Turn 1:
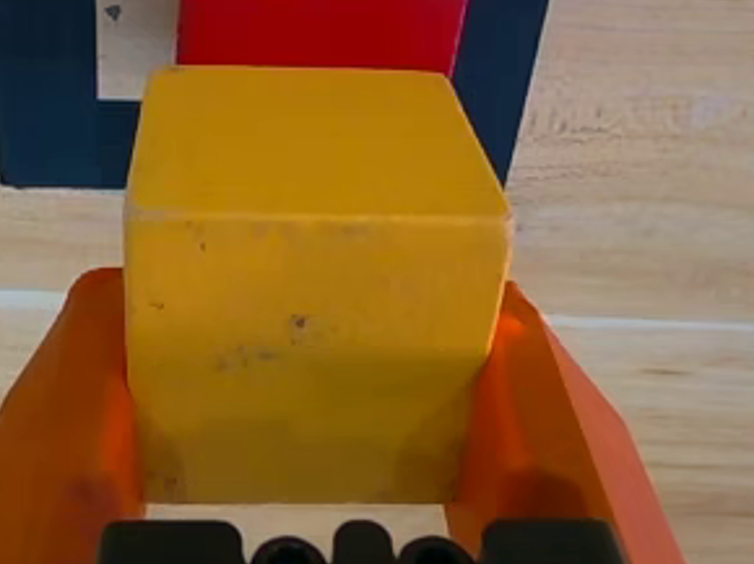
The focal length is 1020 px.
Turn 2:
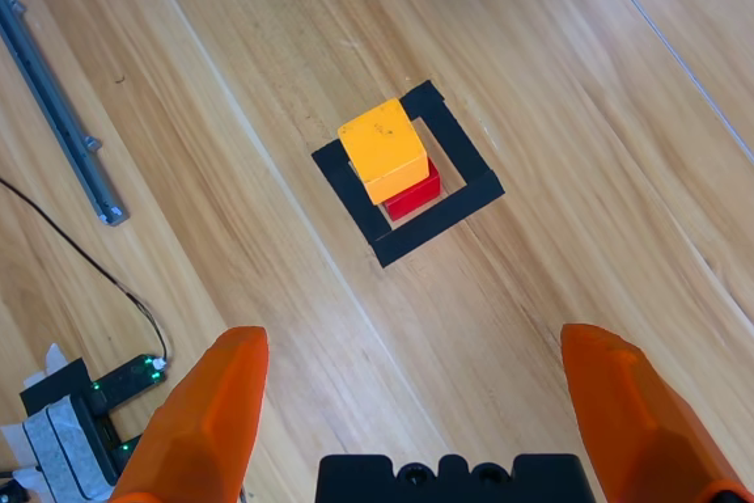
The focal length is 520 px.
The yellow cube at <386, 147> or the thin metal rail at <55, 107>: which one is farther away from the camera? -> the thin metal rail
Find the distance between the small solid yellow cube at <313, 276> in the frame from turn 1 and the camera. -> 11.0 centimetres
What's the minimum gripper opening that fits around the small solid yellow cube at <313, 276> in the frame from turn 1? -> 4.1 centimetres
